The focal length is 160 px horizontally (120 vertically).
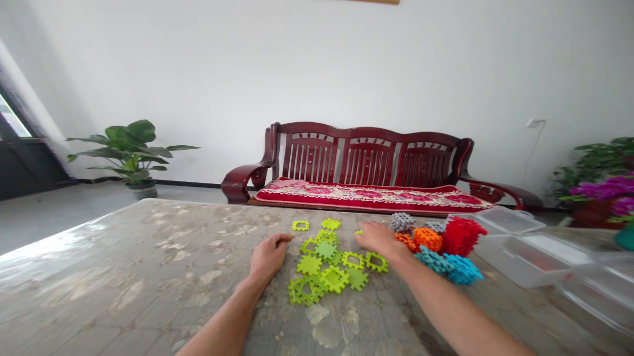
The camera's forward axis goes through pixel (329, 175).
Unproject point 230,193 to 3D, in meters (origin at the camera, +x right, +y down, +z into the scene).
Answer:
(-0.545, 0.132, 0.859)

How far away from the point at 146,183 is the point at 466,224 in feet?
7.345

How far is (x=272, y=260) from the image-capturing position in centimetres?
31.3

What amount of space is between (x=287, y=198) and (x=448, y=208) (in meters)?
0.993

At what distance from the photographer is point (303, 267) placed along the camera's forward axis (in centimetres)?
35.0

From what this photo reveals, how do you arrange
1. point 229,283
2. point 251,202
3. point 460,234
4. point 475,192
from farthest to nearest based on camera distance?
point 475,192, point 251,202, point 460,234, point 229,283

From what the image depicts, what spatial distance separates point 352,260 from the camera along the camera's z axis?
38.3cm

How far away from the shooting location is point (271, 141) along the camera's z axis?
4.163ft

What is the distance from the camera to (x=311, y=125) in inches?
49.72

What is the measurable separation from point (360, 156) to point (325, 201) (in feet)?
2.200

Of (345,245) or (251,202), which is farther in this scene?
(251,202)

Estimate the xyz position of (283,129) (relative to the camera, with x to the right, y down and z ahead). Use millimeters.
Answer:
(-375, -510, 1275)

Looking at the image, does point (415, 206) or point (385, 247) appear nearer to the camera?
point (385, 247)

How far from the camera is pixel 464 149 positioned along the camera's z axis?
1.335 m

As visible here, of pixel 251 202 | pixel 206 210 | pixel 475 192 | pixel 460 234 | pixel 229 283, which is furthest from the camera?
pixel 475 192

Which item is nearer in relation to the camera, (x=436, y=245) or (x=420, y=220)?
(x=436, y=245)

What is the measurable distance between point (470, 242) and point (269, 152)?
4.399 feet

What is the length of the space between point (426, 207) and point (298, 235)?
2.785ft

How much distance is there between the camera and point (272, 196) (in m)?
0.924

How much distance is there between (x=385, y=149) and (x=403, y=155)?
0.177 meters

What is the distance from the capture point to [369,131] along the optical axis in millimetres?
1289

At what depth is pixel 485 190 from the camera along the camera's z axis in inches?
45.52

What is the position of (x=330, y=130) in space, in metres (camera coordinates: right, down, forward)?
(0.009, -0.500, 1.277)
